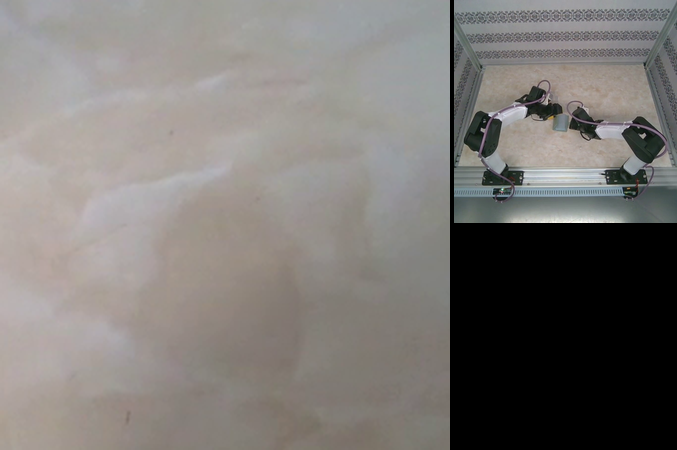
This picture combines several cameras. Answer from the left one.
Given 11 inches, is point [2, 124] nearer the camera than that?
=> yes
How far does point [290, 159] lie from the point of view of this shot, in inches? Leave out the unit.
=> 4.2
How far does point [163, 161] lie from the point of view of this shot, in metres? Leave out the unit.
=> 0.109
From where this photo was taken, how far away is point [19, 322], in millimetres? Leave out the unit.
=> 108
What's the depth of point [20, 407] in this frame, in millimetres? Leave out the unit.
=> 105
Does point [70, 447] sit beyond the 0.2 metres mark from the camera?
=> no
